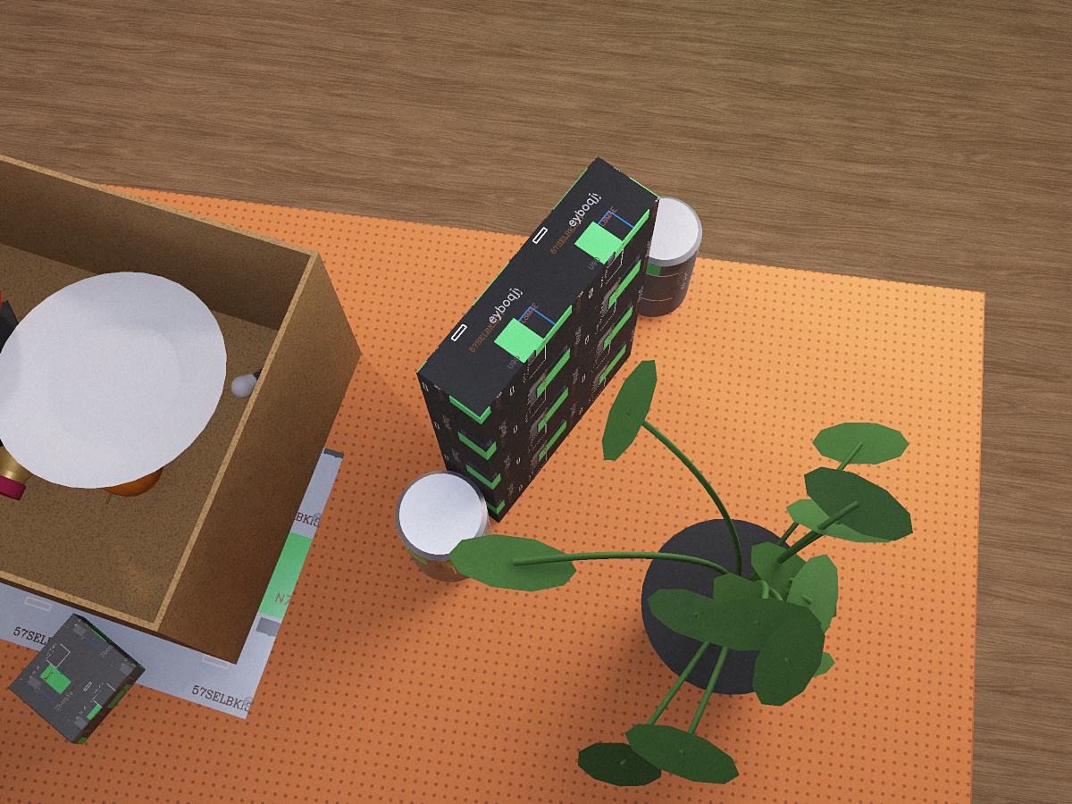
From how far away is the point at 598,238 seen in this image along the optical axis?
0.809 metres

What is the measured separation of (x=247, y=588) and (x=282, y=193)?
124.3 cm

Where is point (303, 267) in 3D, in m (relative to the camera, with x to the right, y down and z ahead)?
(-0.182, -0.105, 0.939)

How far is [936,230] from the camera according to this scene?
6.796 ft

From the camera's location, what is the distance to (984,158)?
2114 millimetres

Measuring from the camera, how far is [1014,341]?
200.6cm

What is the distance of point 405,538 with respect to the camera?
3.126ft

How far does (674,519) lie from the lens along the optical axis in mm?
1066

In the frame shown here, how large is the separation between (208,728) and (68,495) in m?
0.247

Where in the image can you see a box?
[542,337]

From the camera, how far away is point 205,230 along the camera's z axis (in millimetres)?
933

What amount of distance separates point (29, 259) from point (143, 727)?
0.459m

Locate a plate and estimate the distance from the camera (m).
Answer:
[110, 380], 0.951 m

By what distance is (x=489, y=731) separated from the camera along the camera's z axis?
39.82 inches

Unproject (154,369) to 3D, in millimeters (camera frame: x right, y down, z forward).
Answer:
(-303, -26, 953)

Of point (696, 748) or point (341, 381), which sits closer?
point (696, 748)

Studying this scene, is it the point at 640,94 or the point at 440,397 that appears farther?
the point at 640,94

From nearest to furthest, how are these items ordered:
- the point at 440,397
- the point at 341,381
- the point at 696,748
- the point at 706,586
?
the point at 696,748 < the point at 440,397 < the point at 706,586 < the point at 341,381

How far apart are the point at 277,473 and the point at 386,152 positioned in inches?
49.47
